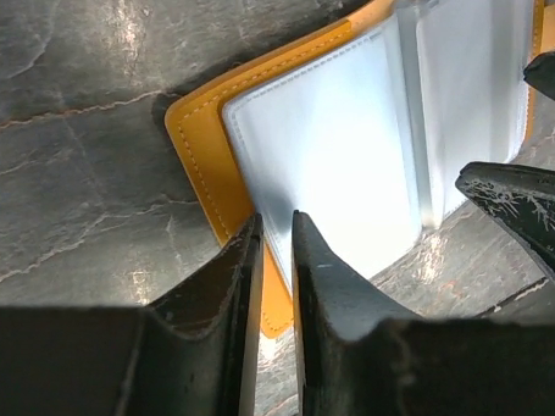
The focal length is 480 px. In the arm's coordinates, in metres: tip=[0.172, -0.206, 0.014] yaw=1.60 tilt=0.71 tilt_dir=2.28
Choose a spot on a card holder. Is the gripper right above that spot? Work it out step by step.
Card holder: pixel (194, 117)
Spot straight below the gripper: (274, 226)
Offset right in the picture ≈ -0.022 m
Offset up in the picture ≈ 0.040 m
Picture right, in the arm's axes = (cos(yaw), sin(yaw)) = (cos(1.60), sin(1.60)) = (-0.029, 1.000)
Picture up, in the arm's axes = (-sin(yaw), cos(yaw)) = (-1.000, -0.029)
Move = offset right × picture right + offset up × picture up = -0.022 × (-0.029, 1.000) + 0.040 × (-1.000, -0.029) = (-0.039, -0.023) m
Target = tip + move = (0.172, -0.206) + (-0.039, -0.023) = (0.133, -0.229) m
Distance to move = √((-0.039)² + (-0.023)²) = 0.045 m
Lined up (within 0.02 m)? 0.045 ≥ 0.02, so no
